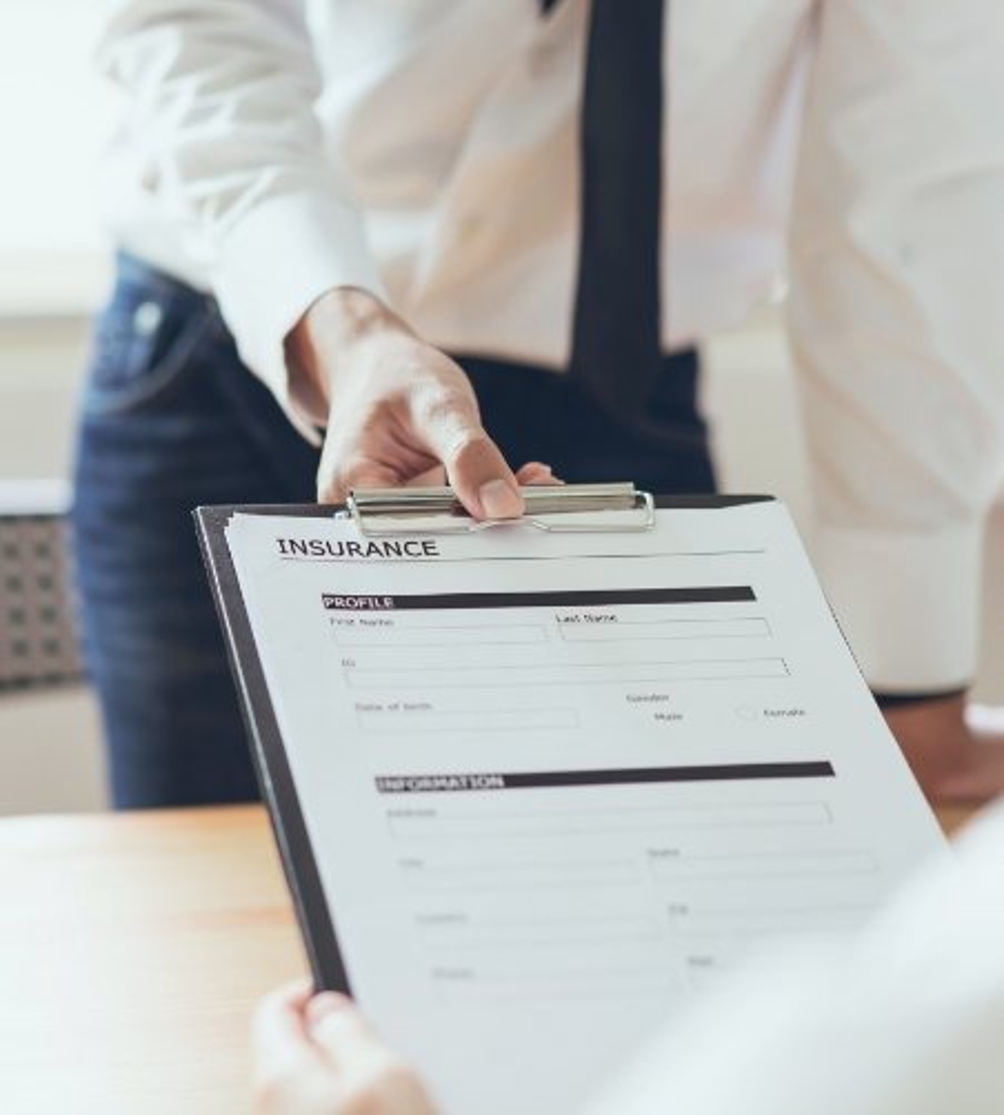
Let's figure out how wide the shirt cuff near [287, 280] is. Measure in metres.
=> Best guess: 0.09 metres.
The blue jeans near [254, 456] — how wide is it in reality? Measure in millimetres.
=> Something like 356 millimetres.
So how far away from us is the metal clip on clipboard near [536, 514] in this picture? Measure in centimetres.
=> Maybe 132 centimetres.
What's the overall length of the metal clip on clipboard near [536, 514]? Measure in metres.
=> 0.12 metres end to end.
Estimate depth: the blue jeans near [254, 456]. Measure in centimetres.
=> That's 182 centimetres.
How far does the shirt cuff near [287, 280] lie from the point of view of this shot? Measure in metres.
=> I'd estimate 1.56 metres.
